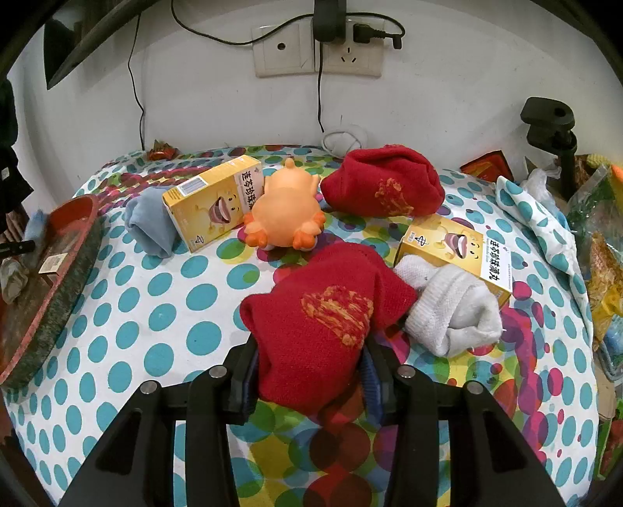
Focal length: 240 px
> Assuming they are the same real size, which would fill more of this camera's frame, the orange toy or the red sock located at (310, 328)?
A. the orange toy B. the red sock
B. the red sock
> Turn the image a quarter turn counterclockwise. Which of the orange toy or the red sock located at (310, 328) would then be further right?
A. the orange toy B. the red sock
B. the red sock
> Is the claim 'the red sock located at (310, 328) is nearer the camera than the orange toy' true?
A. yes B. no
A. yes
